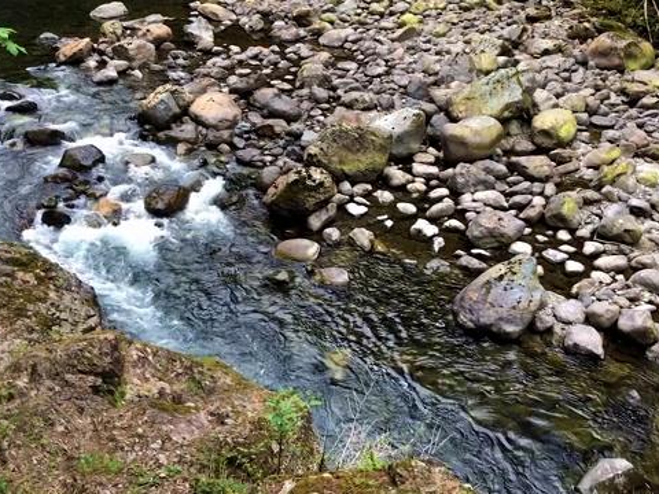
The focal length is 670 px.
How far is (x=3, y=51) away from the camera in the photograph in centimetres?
1170

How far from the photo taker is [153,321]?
5822 mm

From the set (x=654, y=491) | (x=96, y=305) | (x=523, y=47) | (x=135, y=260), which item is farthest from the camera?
(x=523, y=47)

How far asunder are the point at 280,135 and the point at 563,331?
4.71m

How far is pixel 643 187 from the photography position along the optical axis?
7126mm

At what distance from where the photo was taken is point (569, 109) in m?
8.57

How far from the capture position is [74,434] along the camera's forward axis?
3.04 m

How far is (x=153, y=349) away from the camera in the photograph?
3.79 m

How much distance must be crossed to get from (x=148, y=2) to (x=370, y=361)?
38.1 ft

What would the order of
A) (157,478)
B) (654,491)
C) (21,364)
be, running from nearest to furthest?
(157,478)
(21,364)
(654,491)

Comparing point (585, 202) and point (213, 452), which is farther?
point (585, 202)

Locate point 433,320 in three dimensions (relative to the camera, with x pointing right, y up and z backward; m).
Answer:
(0.91, -0.64, -5.82)

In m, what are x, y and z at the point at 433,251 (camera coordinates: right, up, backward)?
(1.04, -0.05, -6.66)

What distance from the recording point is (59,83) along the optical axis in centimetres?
1026

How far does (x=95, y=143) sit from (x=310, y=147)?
2.87 meters

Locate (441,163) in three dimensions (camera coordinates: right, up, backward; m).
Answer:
(1.35, 1.00, -8.01)

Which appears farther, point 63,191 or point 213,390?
point 63,191

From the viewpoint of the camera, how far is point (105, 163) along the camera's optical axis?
809 cm

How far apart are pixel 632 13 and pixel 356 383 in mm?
8574

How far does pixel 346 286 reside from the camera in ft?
20.4

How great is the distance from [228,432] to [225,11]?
11.7 metres

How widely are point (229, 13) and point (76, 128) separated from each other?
5.65m

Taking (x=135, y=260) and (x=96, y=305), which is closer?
(x=96, y=305)
